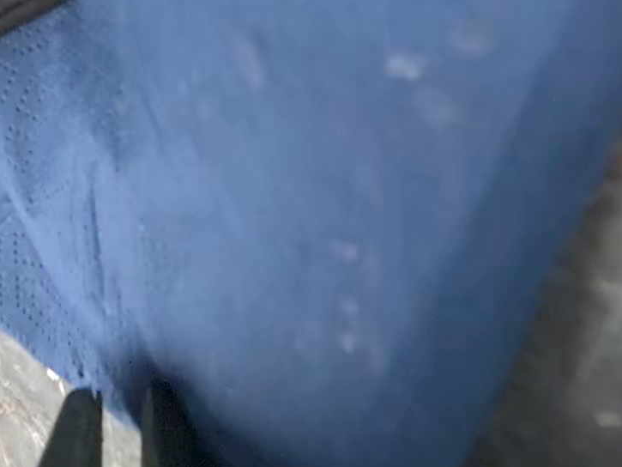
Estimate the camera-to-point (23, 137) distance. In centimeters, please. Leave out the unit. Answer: 9.7
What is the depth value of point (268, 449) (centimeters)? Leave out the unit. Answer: 8.4
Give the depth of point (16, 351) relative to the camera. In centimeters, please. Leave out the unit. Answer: 13.1
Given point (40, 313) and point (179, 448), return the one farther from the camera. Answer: point (40, 313)
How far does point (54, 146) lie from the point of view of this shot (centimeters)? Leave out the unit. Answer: 9.4
